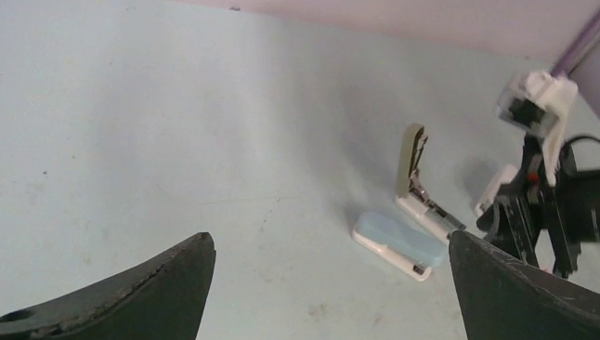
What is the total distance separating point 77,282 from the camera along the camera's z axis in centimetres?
38.3

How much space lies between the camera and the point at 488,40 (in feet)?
2.809

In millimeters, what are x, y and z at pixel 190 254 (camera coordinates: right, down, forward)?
(-34, 26, 126)

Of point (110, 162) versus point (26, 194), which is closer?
point (26, 194)

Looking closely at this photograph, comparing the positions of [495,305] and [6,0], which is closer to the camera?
[495,305]

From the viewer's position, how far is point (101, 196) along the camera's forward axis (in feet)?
1.454

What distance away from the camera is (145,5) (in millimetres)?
665

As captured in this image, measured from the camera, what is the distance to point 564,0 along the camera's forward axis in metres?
0.803

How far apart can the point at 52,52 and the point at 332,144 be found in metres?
0.386

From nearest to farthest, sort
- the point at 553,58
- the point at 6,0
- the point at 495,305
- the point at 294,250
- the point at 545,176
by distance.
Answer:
the point at 495,305, the point at 545,176, the point at 294,250, the point at 6,0, the point at 553,58

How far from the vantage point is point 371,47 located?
0.751 m

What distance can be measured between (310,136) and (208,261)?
435mm

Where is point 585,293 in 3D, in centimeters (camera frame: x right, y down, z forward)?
(6.2, 2.7, 7.9)

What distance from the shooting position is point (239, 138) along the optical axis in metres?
0.535

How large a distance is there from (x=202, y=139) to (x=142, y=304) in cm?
44.0

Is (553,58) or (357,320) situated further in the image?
(553,58)

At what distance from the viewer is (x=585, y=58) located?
0.921 meters

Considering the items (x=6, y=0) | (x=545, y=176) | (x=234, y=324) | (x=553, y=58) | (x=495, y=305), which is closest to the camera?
(x=495, y=305)

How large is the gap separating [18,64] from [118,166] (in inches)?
7.87

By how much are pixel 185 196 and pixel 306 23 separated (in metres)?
0.435

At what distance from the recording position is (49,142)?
1.544 ft

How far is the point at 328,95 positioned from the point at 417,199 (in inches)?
9.03

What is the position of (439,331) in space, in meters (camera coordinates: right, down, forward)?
(0.158, 0.182, 0.427)
